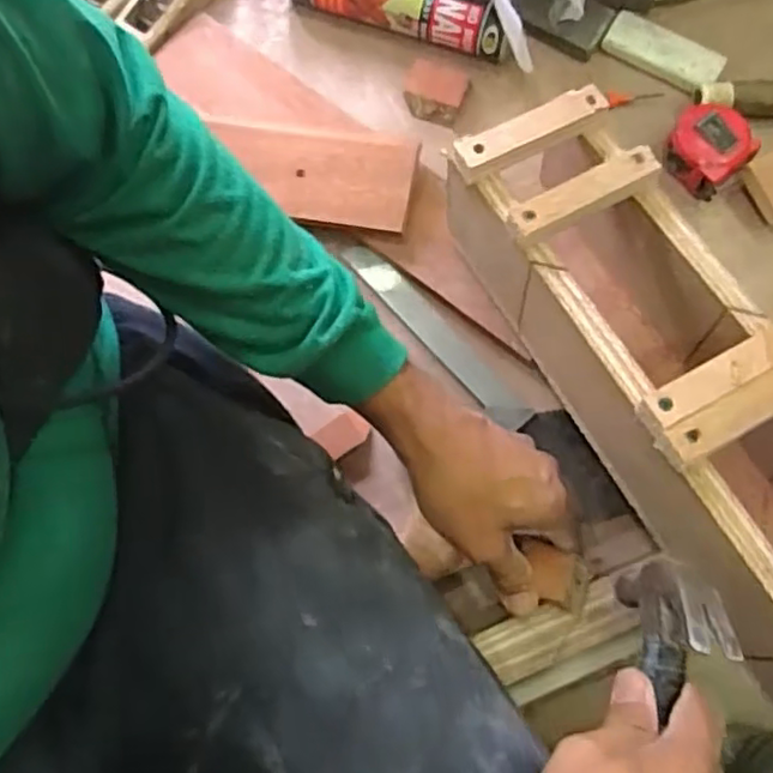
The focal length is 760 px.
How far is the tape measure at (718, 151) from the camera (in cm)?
62.2
